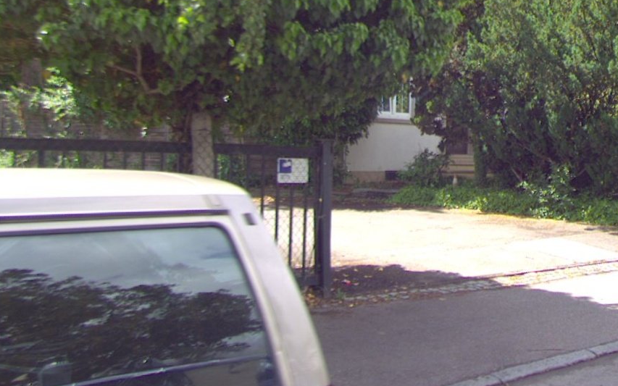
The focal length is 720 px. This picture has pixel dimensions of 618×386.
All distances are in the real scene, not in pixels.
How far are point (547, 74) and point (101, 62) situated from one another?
829cm

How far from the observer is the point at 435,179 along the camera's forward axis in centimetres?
1515

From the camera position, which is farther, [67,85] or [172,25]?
[67,85]

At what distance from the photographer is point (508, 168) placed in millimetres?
14142

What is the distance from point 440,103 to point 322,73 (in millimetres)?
8525

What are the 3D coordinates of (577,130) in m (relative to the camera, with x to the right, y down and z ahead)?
(4.88, -1.08, 12.45)

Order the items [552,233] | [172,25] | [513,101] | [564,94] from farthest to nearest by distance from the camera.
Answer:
[513,101], [564,94], [552,233], [172,25]

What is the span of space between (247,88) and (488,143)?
8932mm

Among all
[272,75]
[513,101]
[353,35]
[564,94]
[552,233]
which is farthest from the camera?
[513,101]

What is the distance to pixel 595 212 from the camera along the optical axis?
39.7ft

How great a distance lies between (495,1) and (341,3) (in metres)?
7.30

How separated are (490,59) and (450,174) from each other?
145 inches

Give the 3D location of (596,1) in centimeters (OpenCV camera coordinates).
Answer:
(472, -304, 1112)

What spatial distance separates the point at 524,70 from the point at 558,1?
1.50 m

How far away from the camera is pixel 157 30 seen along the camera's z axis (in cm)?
489

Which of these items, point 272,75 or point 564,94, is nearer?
point 272,75

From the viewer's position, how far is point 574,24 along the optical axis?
37.7 feet

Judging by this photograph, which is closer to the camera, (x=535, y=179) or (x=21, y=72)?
(x=21, y=72)

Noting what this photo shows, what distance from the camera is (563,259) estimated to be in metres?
8.71

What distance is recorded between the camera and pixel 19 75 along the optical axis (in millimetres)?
6400

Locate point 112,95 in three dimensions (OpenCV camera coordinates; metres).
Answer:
(-1.61, -0.80, 6.49)

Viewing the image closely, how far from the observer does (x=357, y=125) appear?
15813mm

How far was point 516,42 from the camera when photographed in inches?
487
